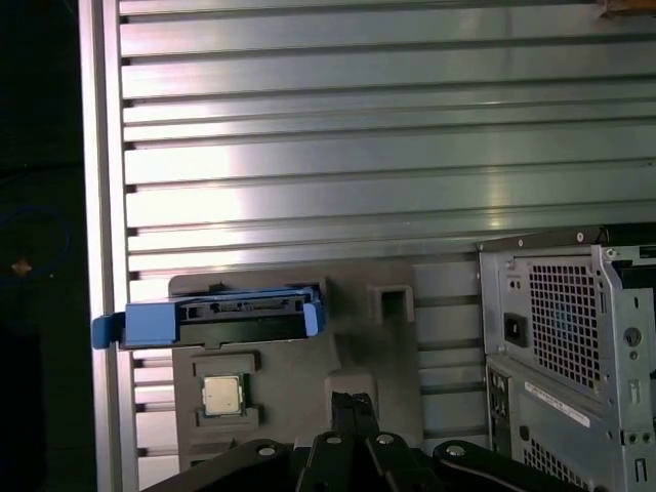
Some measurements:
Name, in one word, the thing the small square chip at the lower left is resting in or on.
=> Fixture
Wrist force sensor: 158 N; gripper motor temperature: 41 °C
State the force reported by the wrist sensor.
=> 158 N
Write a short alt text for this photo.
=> A robot gripper above a ridged metal table holding a grey fixture with a chip, a blue-ended caddy and an open computer case.
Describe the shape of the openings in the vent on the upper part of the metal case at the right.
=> The openings are small and roughly square, laid out in a grid.
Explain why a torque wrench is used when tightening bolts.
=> It lets the user tighten a bolt to a set torque, so that it is neither too loose nor overtightened.
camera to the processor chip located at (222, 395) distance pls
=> ~0.35 m
